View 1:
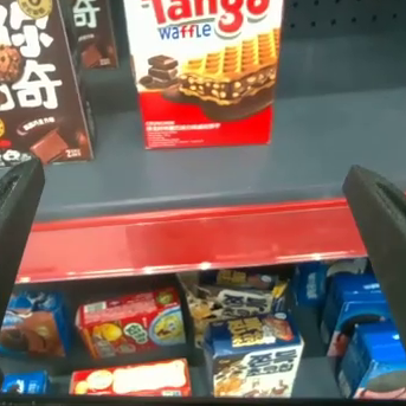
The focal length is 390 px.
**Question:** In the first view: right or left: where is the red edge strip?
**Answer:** right

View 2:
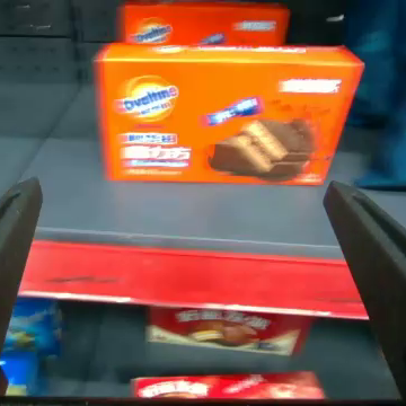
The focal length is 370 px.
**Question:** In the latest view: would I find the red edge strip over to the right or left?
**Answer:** left

